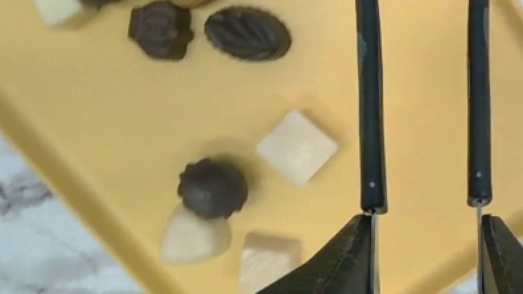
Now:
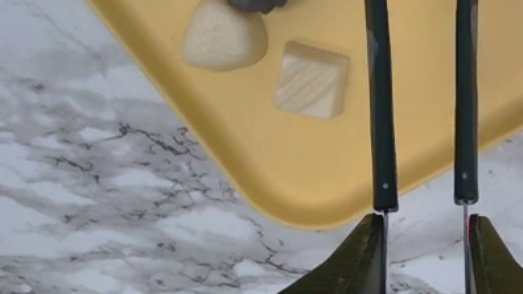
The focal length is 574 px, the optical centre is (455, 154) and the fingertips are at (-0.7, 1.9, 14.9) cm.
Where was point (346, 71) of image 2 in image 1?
[298, 254]
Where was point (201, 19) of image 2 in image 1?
[173, 227]
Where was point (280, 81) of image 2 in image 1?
[242, 269]
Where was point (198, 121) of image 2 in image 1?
out of view
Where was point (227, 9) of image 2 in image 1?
[195, 218]
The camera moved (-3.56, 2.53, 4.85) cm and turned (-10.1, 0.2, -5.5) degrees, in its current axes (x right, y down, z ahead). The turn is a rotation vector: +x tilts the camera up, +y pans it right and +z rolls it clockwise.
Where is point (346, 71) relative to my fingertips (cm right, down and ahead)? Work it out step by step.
In image 1: (298, 254)
Lens distortion: small
Without the rotation = (298, 254) rotated by (10.1, -0.2, 5.5) degrees = (294, 137)
Parallax in y = 137 - 71 = 66 px
Pixels from centre = 137 - 154 = -17 px
Depth = (focal length × move down - pixels from centre × move ahead) / parallax = (574 × 2.53 - (-17) × 4.85) / 66 = (1452.22 - (-82.45)) / 66 = 1534.67 / 66 = 23.3 cm
Right of the camera = (x - centre x) × depth / focal length = (346 - 455) × 23.3 / 574 = -4.4 cm
Down from the camera = (y - centre y) × depth / focal length = (71 - 154) × 23.3 / 574 = -3.4 cm
From the fingertips = (right, down, depth) - fingertips = (-4.4, -3.4, 23.3) - (-0.7, 1.9, 14.9) = (-3.7, -5.3, 8.4) cm
Between the fingers? no
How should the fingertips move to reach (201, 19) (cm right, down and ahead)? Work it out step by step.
In image 1: (173, 227)
Lens distortion: small
Without the rotation = (173, 227) rotated by (10.1, -0.2, 5.5) degrees = (170, 98)
Parallax in y = 98 - 19 = 79 px
Pixels from centre = 98 - 154 = -56 px
Depth = (focal length × move down - pixels from centre × move ahead) / parallax = (574 × 2.53 - (-56) × 4.85) / 79 = (1452.22 - (-271.6)) / 79 = 1723.82 / 79 = 21.8 cm
Right of the camera = (x - centre x) × depth / focal length = (201 - 455) × 21.8 / 574 = -9.6 cm
Down from the camera = (y - centre y) × depth / focal length = (19 - 154) × 21.8 / 574 = -5.1 cm
From the fingertips = (right, down, depth) - fingertips = (-9.6, -5.1, 21.8) - (-0.7, 1.9, 14.9) = (-8.9, -7.0, 6.9) cm
Between the fingers? no
